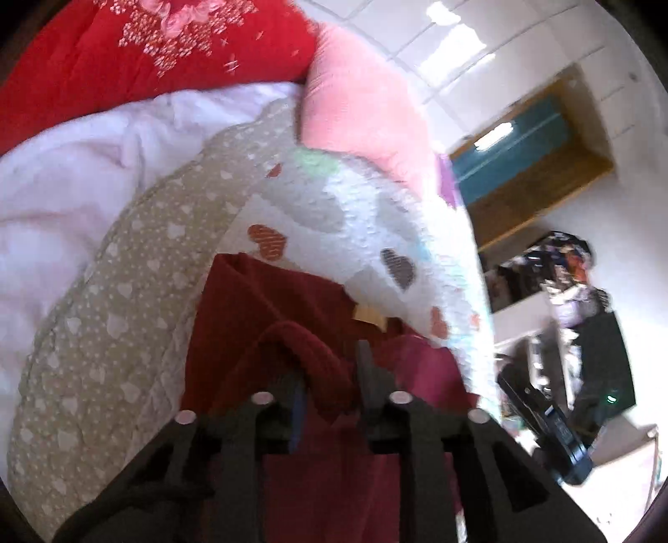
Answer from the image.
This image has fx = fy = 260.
I'm trying to tell which is farther from the camera, the point at (209, 333) or the point at (298, 176). Tell me briefly.
The point at (298, 176) sits farther back.
Can you see whether the point at (465, 101) or the point at (363, 183) is farther from the camera? Tell me briefly.
The point at (465, 101) is more distant.
Find the depth of the point at (292, 148). Tell me briefly.
The depth is 0.346 m.
Quick check: how far is the point at (363, 183) from the point at (128, 359)? Tell me briefly.
About 0.417 m apart.
Assess if the point at (128, 359) is at a larger distance from the camera than the point at (507, 339). True or false?
false
